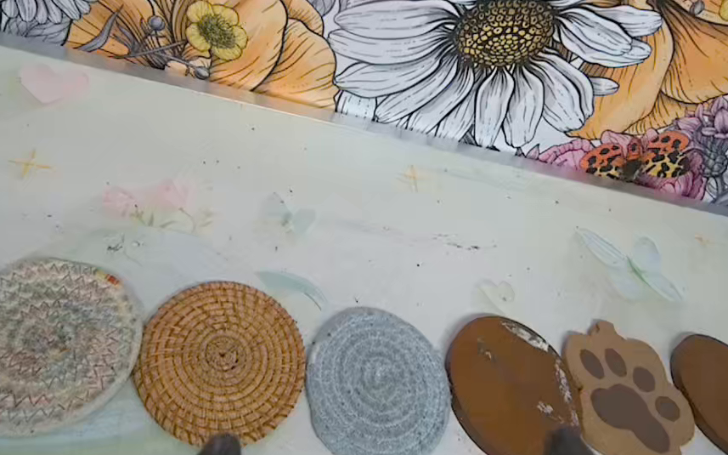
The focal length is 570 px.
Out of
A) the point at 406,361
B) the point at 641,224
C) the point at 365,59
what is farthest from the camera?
the point at 641,224

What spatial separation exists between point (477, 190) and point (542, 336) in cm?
16.0

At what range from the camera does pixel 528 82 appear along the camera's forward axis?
2.022 feet

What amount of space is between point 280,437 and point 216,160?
0.752ft

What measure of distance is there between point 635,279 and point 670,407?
0.454 ft

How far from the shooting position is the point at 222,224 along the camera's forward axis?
463 mm

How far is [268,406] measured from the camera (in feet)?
1.251

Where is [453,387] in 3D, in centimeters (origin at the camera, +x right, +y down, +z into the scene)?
(6.6, 10.4, 43.0)

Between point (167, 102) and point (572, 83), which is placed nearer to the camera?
point (167, 102)

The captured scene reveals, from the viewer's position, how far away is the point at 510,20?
55.8 cm

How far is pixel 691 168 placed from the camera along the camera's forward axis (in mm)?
733

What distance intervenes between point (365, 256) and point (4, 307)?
0.823 feet

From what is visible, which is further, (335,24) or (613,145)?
(613,145)

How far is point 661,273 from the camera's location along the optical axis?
2.010ft

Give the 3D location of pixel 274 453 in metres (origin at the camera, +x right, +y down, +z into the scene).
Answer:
(-0.052, 0.124, 0.371)

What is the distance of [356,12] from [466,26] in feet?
0.375

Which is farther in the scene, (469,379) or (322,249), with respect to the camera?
(322,249)

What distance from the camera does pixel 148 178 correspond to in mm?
468

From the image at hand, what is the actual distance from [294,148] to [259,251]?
0.123 meters

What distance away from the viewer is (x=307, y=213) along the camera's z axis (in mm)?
498

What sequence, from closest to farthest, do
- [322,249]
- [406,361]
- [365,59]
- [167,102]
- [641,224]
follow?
[406,361] → [322,249] → [167,102] → [365,59] → [641,224]

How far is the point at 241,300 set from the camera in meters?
0.422

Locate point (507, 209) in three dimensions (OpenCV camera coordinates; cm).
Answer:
(15.1, -2.0, 59.4)
